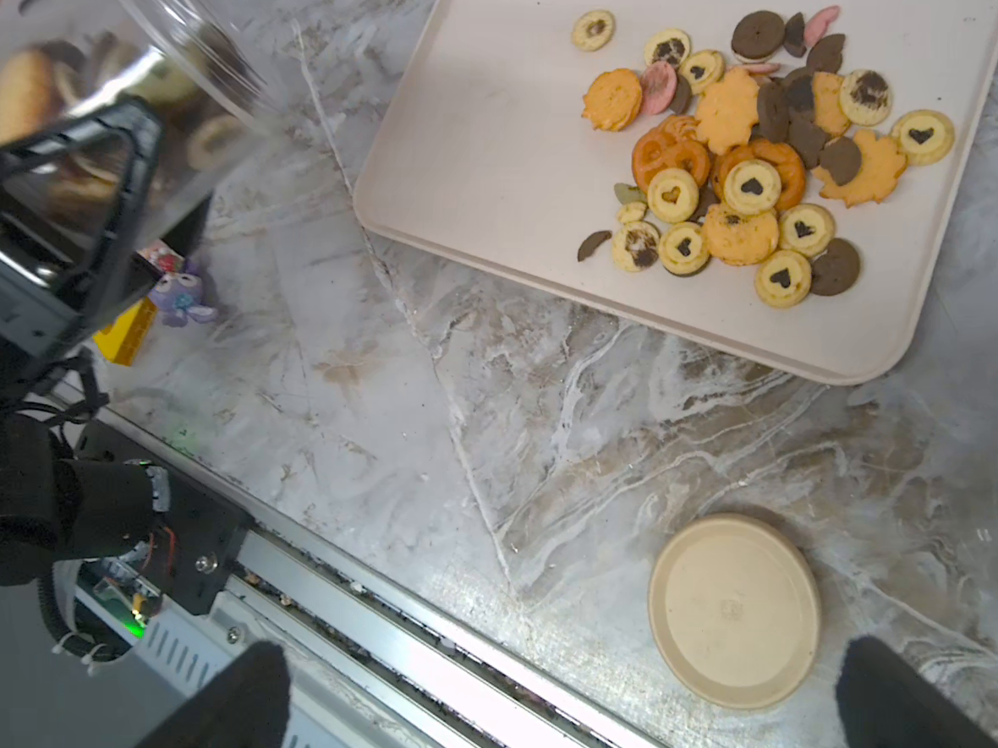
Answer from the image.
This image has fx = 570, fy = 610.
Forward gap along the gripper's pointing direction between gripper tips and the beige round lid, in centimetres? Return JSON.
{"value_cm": 13.3}
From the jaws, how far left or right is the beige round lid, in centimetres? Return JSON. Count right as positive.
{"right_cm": 7.9}
